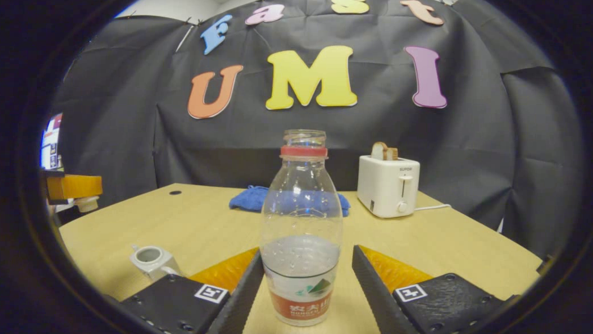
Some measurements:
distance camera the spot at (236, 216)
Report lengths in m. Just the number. 0.420
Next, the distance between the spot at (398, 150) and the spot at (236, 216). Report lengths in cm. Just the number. 55.9
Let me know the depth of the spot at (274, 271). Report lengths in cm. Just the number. 10.7
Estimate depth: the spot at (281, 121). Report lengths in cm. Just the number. 67.4
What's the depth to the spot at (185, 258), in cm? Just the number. 23.9
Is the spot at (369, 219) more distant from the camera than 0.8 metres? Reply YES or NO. NO
